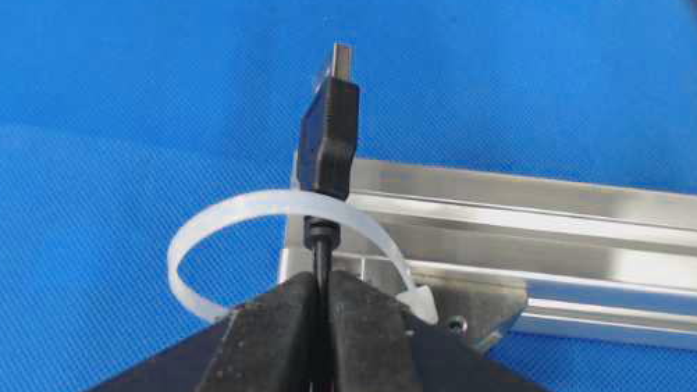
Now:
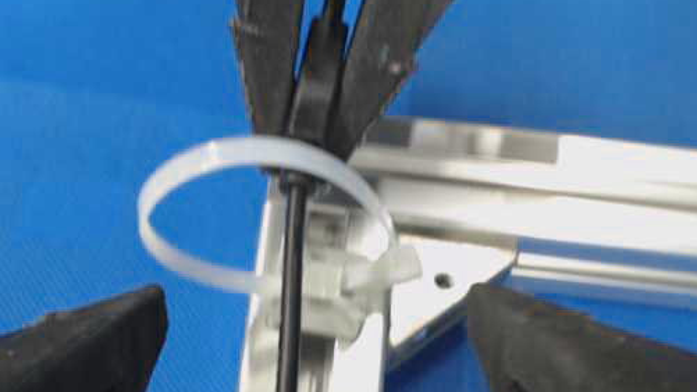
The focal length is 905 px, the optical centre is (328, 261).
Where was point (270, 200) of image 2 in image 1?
[288, 247]
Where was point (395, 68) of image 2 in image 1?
moved
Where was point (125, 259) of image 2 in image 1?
[143, 301]
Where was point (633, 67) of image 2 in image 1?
[632, 113]
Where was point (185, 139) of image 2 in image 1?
[200, 185]
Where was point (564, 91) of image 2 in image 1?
[565, 136]
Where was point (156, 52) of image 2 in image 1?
[171, 100]
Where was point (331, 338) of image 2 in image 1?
hidden
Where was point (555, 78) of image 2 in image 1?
[557, 124]
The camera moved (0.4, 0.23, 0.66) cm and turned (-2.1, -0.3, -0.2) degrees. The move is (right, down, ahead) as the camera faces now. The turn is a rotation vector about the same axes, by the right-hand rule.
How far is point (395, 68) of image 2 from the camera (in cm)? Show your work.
Match in image 1: it moved, so can't triangulate
Depth: about 14.4 cm
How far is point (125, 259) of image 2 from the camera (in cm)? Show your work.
Match in image 1: (143, 301)
Lens distortion: small
With the camera's turn undone = (143, 301) rotated by (2.1, 0.3, 0.2) degrees = (148, 267)
Disparity in x = 148 - 125 = 23 px
Pixels from centre = 148 - 328 = -180 px
Depth = (focal length * move right - pixels from centre * move ahead) / disparity = (905 * 0.4 - (-180) * 0.66) / 23 = (362 - (-118.8)) / 23 = 480.8 / 23 = 20.9 cm
